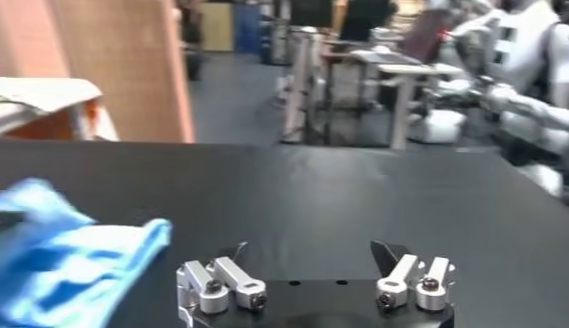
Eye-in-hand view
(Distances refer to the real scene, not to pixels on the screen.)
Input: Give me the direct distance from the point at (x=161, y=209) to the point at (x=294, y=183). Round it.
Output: 0.2 m
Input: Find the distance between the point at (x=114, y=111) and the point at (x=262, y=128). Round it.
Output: 1.5 m
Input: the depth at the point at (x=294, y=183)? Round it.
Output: 0.5 m
